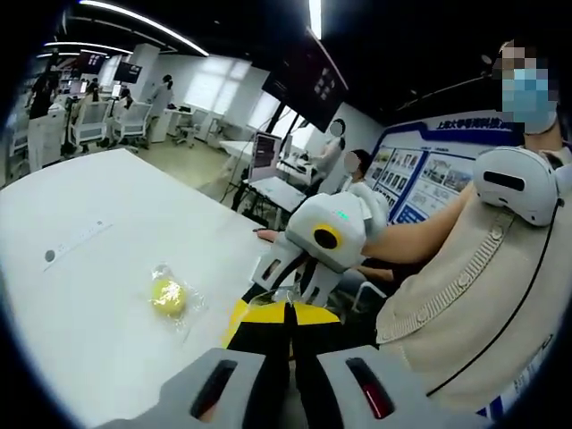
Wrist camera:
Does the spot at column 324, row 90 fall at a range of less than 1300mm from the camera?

yes

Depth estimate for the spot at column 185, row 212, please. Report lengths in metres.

0.621m

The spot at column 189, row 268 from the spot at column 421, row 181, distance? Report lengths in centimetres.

239.7cm

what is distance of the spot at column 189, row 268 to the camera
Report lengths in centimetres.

43.1cm

